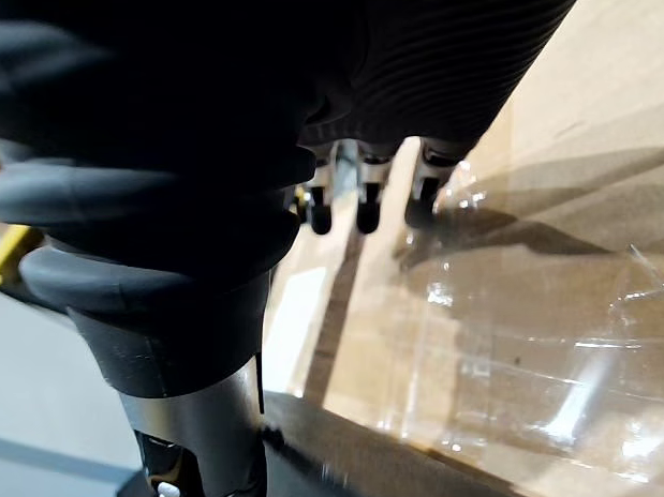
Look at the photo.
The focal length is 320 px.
ok so pixel column 632, row 267 and pixel column 536, row 246, which one is further away from the camera in this shot pixel column 536, row 246
Distance of pixel column 547, row 375 relative to pixel column 493, row 467 (inches)? 1.9
Could you work out the distance between pixel column 536, row 246 and pixel column 655, row 148 (inches)? 2.3
